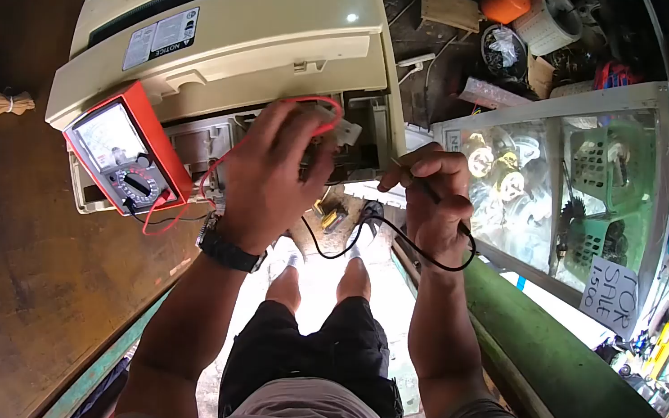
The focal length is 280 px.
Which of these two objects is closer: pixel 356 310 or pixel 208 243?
pixel 208 243

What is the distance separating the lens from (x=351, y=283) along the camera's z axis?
3.046ft

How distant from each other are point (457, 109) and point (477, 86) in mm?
325

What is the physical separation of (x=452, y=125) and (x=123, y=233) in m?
1.133

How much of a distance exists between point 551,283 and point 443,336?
0.360 metres

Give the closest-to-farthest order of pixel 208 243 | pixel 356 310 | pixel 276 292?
pixel 208 243 → pixel 356 310 → pixel 276 292

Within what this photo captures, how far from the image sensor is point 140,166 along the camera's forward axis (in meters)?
0.261

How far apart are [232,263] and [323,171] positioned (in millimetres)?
125

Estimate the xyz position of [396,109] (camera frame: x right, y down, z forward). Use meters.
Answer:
(0.071, -0.111, 0.292)

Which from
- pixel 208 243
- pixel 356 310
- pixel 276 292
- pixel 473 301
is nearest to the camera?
pixel 208 243

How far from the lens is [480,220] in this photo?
95.9 cm

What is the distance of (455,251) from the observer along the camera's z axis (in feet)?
0.796

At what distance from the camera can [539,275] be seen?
47.9 cm

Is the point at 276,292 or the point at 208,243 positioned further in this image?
the point at 276,292

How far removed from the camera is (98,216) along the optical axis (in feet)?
1.640

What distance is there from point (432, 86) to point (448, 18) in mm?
333

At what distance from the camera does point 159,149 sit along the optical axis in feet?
0.838

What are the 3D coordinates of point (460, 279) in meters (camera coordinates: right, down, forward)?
(0.142, 0.082, 0.284)

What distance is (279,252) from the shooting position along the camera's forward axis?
1.228 m

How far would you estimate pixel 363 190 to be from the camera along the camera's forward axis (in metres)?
1.213

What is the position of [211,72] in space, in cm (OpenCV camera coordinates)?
(-12.7, -13.9, 24.0)

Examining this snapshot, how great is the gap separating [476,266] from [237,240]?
785 millimetres
